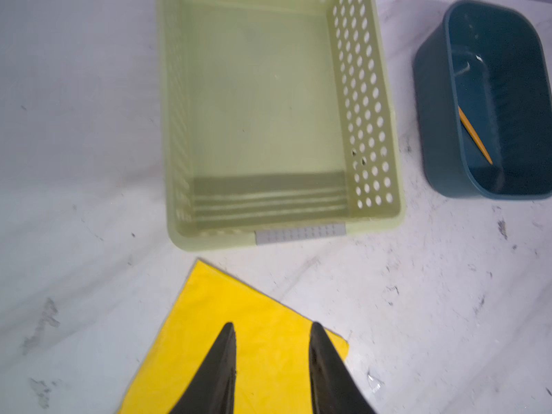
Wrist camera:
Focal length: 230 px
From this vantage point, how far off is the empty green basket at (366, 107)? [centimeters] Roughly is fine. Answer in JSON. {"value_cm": 26}
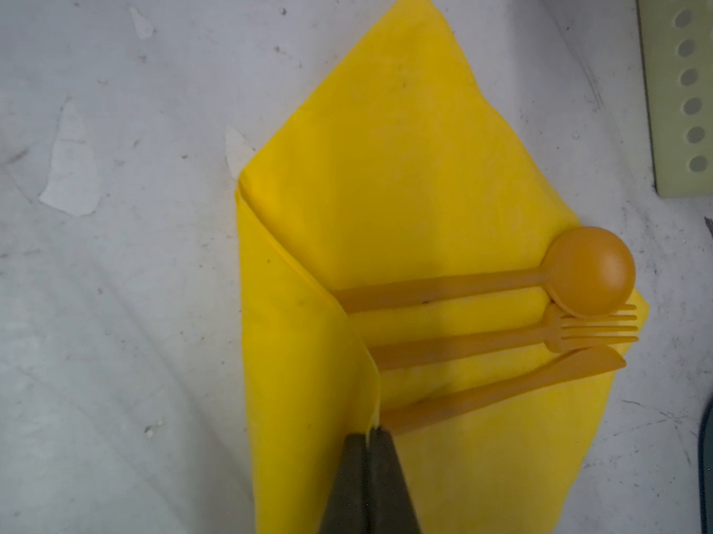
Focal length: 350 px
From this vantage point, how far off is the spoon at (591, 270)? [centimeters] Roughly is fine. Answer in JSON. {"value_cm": 16}
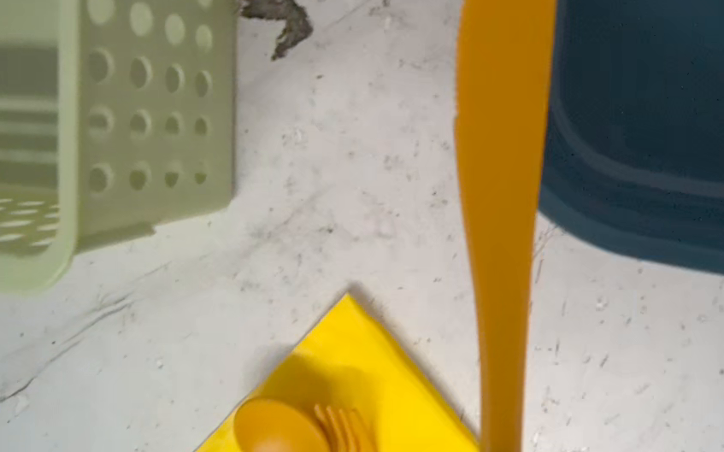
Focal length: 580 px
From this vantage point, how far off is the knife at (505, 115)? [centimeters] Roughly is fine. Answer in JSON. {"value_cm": 8}
